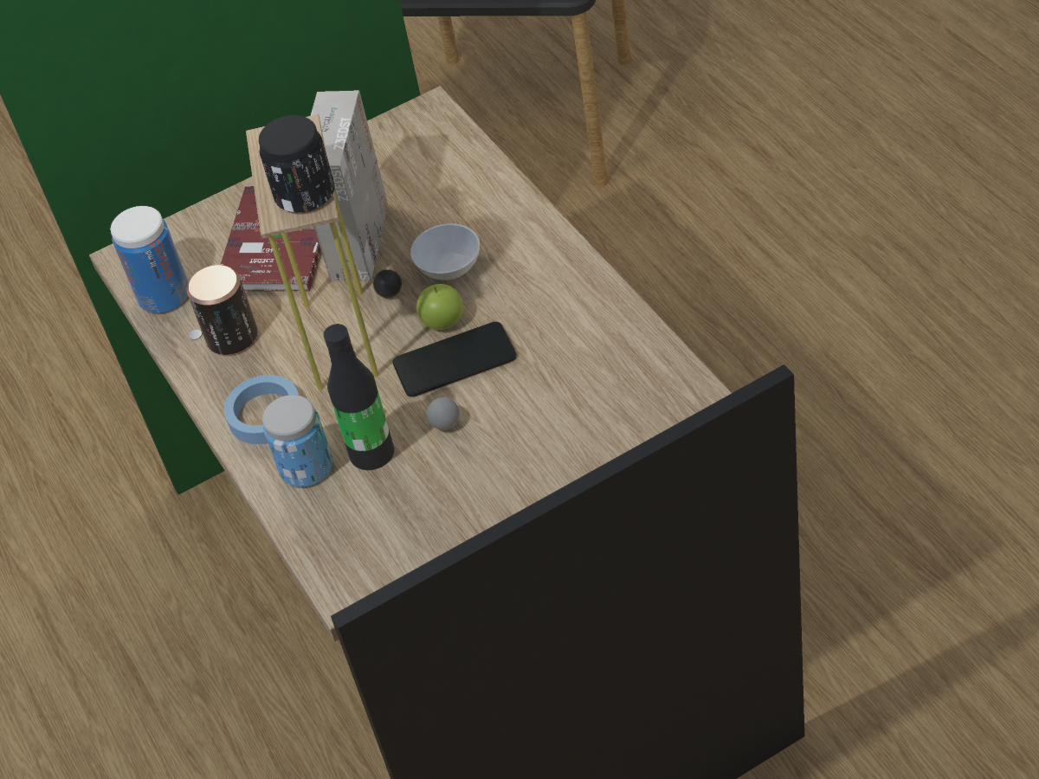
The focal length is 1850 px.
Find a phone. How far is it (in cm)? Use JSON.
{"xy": [454, 358], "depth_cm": 248.9}
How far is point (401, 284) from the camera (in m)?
2.580
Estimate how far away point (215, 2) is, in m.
2.724
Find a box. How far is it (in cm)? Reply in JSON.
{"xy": [351, 183], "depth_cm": 251.2}
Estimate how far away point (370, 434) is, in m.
2.340
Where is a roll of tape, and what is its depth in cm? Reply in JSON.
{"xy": [248, 394], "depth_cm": 249.1}
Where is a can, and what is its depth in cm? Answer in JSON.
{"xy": [222, 310], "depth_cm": 249.0}
